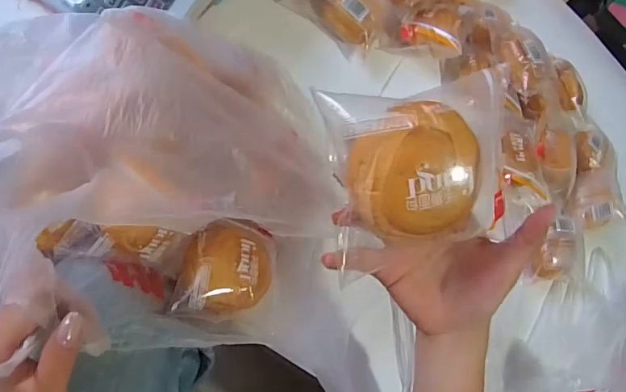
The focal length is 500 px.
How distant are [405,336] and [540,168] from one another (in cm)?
35.7

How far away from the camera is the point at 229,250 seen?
1.350ft

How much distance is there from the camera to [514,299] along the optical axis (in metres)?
0.57

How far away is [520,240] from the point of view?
0.961ft

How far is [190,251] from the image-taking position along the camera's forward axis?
409mm

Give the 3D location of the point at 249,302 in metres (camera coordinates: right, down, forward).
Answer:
(-0.052, 0.089, 0.405)

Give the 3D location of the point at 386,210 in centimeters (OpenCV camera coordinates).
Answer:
(3.8, 0.7, 25.5)

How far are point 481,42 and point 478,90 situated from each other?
0.08 meters

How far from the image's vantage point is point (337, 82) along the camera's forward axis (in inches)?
21.85

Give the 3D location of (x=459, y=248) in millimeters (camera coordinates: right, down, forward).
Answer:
(96, 35, 316)

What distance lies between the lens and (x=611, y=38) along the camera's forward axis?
1.11 metres

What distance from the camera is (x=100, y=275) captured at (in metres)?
0.35

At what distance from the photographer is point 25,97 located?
0.32 m

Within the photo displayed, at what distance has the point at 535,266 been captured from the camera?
1.936 feet
